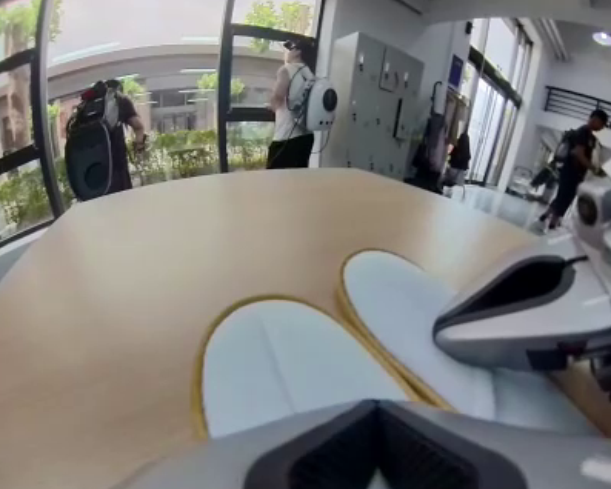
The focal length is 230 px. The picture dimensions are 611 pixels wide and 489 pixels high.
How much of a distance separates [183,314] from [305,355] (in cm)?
9.8

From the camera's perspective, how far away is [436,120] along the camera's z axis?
8.030 feet

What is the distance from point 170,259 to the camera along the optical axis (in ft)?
0.777

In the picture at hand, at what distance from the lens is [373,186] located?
1.974 feet

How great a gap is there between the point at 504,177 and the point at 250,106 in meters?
5.980

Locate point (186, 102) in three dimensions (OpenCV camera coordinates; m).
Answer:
(-1.088, -1.274, 1.942)

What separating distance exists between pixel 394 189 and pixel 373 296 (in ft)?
1.670

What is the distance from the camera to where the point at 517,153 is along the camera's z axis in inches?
164.58

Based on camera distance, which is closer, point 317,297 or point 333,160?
point 317,297

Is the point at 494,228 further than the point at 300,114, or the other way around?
the point at 300,114

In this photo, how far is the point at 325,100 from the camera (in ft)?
5.397

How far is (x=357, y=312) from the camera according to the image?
14.4 centimetres

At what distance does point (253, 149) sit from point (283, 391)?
2.528 metres

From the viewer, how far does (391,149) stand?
2206 mm

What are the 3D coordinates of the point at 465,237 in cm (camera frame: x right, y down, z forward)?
(24.3, -1.9, 30.4)

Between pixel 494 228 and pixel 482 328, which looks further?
pixel 494 228

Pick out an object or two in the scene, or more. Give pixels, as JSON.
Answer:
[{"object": "windows", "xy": [28, 128]}]

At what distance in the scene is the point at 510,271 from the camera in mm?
98
